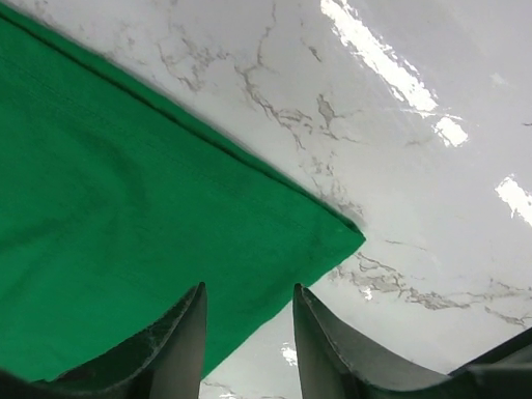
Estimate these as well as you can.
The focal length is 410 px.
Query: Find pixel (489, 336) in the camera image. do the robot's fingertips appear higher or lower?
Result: higher
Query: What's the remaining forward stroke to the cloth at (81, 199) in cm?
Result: 5.4
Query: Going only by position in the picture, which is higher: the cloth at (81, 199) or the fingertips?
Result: the cloth at (81, 199)
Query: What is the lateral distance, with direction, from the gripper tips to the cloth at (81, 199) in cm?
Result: 7.7 left
